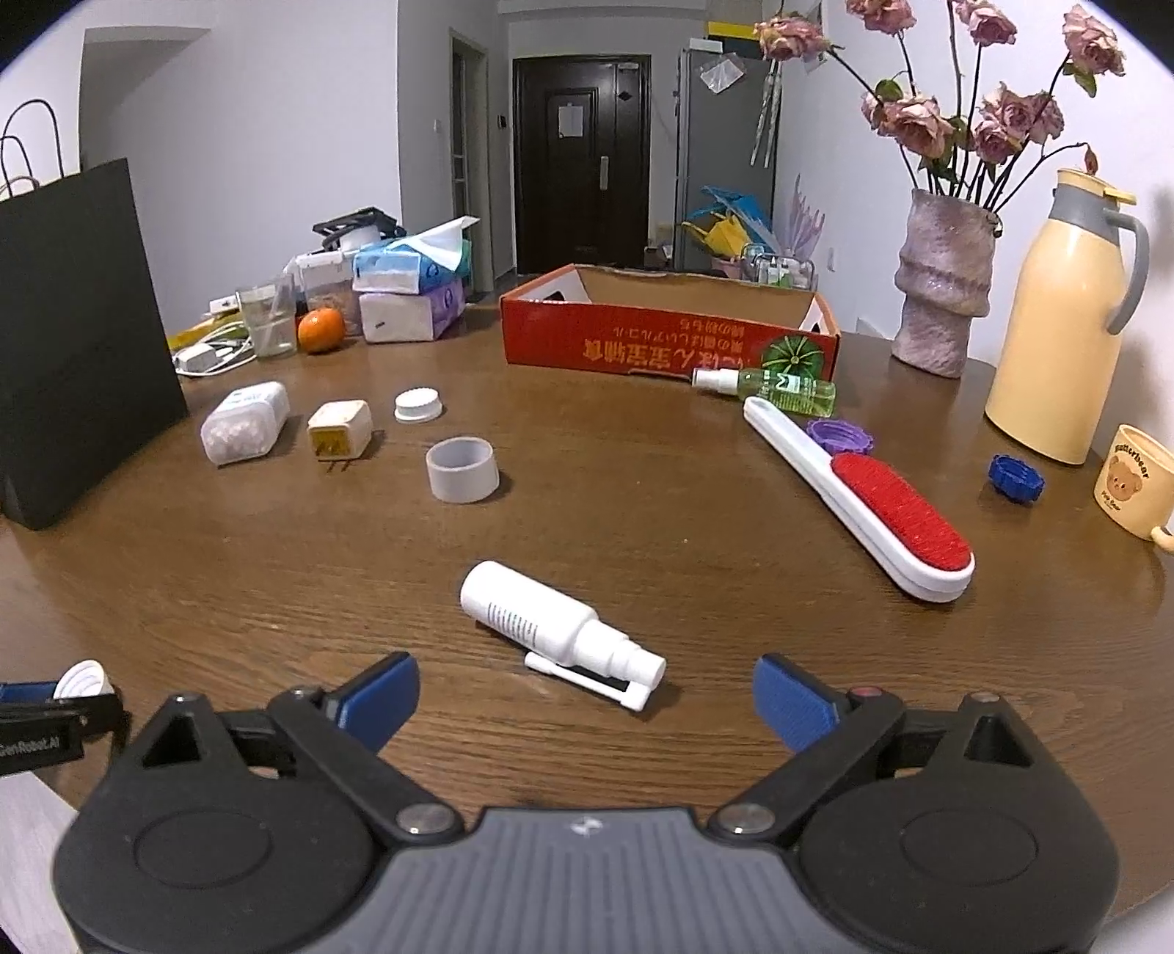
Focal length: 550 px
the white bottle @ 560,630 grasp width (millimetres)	35
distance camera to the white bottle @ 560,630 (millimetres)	224
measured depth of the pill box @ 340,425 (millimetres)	371
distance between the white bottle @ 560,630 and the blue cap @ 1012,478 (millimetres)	385
